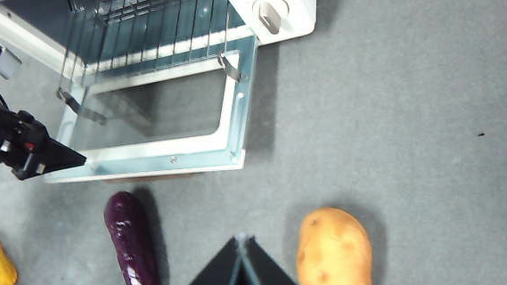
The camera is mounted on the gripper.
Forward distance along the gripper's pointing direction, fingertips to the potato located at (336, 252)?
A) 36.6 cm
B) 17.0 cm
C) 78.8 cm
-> B)
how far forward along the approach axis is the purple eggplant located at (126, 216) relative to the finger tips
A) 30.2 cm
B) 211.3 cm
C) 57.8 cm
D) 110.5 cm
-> A)
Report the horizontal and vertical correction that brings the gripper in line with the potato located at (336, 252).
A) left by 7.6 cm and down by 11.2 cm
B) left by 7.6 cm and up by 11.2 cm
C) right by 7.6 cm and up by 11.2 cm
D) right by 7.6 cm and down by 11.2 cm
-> D)
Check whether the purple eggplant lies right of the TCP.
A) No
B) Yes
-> A)
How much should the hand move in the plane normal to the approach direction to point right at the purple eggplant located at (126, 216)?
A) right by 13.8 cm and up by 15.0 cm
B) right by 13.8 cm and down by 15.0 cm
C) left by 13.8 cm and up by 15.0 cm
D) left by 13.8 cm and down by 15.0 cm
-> D)
